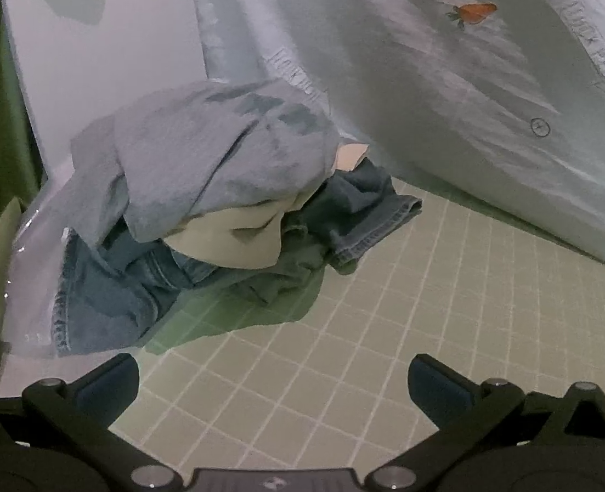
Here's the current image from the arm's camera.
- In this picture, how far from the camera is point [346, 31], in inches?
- Roughly 21.8 inches from the viewpoint.
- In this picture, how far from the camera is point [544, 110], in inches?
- Roughly 18.3 inches from the viewpoint.
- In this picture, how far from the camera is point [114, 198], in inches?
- Roughly 12.8 inches from the viewpoint.
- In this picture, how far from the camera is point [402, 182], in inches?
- Roughly 25.8 inches from the viewpoint.
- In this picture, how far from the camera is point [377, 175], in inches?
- Roughly 23.0 inches from the viewpoint.
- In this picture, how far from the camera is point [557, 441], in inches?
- Roughly 2.5 inches from the viewpoint.
